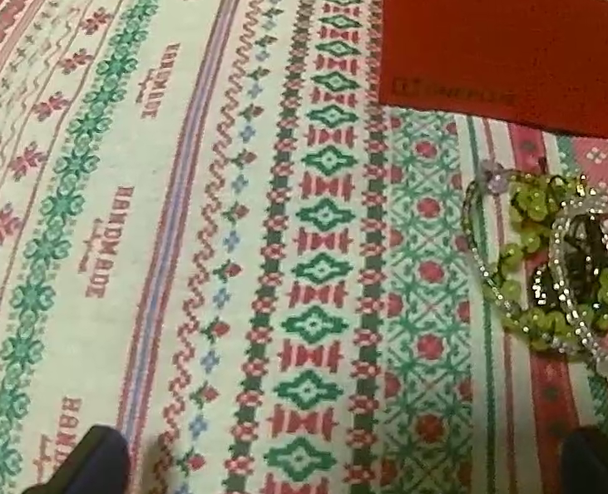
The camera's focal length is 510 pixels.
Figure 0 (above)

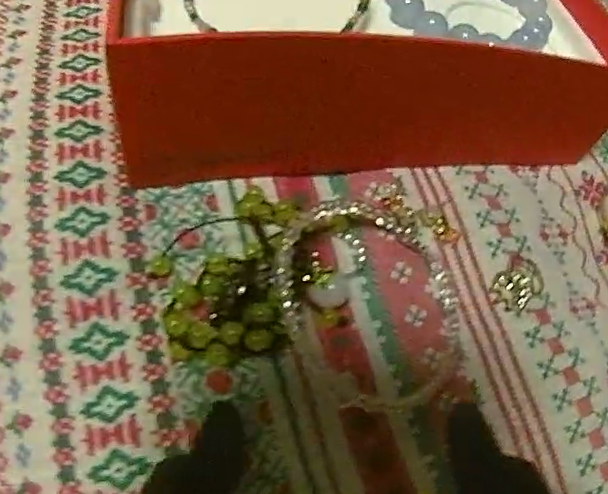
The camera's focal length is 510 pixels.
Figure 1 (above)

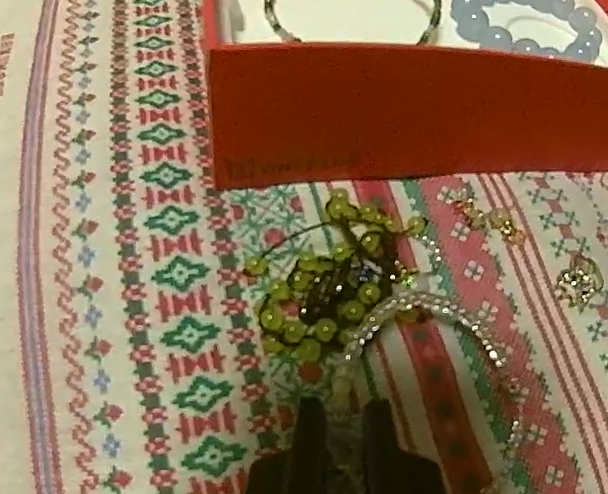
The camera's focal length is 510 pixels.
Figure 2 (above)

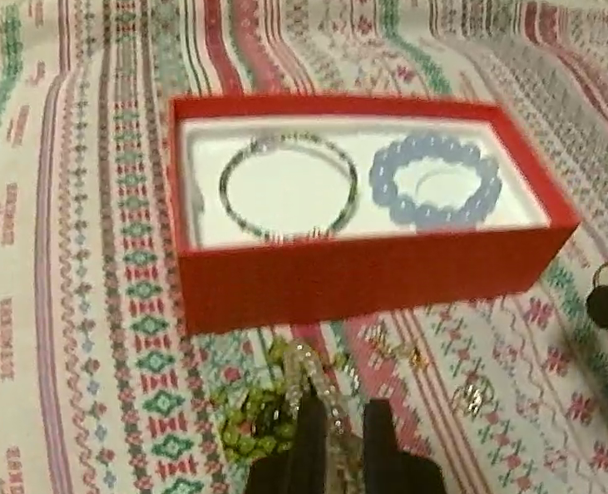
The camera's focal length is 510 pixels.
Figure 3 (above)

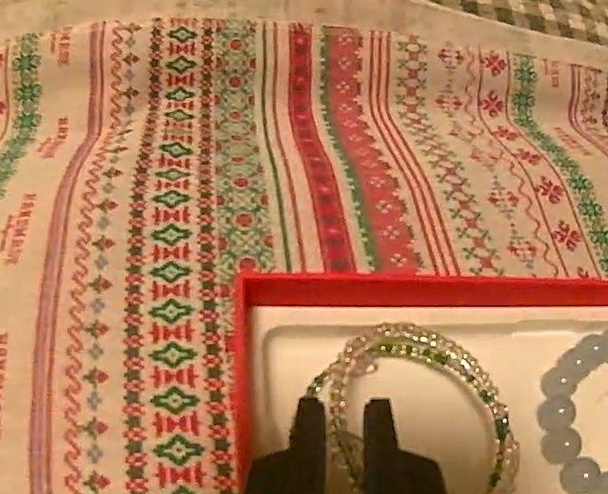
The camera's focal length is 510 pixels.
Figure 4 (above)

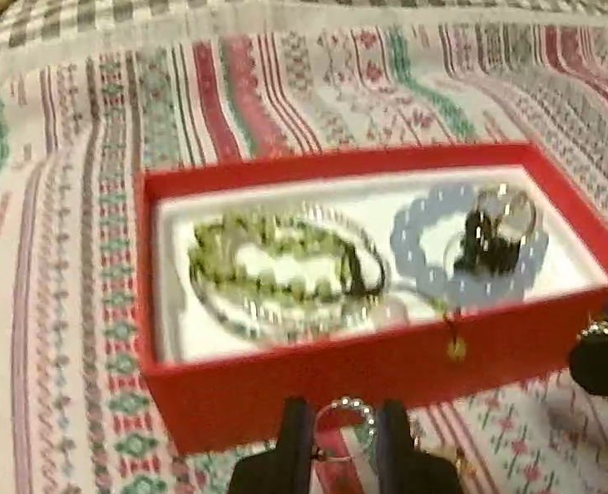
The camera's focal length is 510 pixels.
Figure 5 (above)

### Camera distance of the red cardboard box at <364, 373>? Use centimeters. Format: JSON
{"value_cm": 15.5}

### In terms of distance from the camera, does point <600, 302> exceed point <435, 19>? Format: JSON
{"value": false}

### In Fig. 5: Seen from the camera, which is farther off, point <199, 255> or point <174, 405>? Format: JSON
{"value": "point <199, 255>"}

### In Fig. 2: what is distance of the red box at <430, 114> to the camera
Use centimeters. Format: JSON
{"value_cm": 15.0}

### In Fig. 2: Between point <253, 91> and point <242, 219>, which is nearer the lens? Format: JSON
{"value": "point <253, 91>"}

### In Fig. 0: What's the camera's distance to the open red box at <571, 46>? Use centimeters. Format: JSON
{"value_cm": 13.2}

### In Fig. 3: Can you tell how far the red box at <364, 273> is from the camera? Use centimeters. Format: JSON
{"value_cm": 20.5}

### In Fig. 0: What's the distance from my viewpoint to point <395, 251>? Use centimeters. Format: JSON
{"value_cm": 14.4}

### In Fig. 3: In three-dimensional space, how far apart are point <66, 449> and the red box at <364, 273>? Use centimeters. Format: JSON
{"value_cm": 14.0}

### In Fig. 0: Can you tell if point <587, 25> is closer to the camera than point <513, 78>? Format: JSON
{"value": true}

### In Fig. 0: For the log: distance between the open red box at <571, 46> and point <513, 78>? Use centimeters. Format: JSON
{"value_cm": 2.3}

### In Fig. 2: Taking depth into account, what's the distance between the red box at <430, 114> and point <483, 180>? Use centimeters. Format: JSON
{"value_cm": 4.4}

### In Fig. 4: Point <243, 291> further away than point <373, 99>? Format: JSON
{"value": false}

